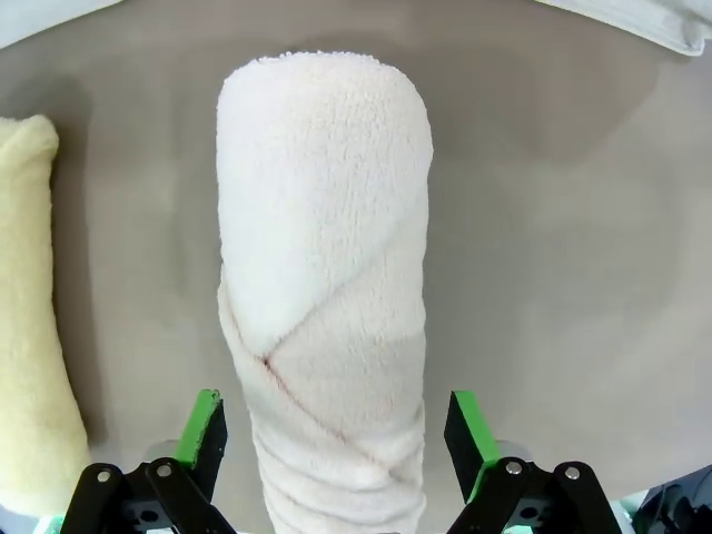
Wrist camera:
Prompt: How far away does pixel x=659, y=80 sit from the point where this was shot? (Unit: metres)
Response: 0.152 metres

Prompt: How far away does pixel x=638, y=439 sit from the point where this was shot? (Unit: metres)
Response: 0.225 metres

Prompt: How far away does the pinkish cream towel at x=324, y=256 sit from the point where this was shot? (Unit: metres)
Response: 0.114 metres

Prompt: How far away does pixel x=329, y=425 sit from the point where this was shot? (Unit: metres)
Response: 0.130 metres

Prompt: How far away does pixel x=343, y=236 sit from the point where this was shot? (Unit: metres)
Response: 0.114 metres

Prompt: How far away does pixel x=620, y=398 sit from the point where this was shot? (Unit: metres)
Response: 0.212 metres

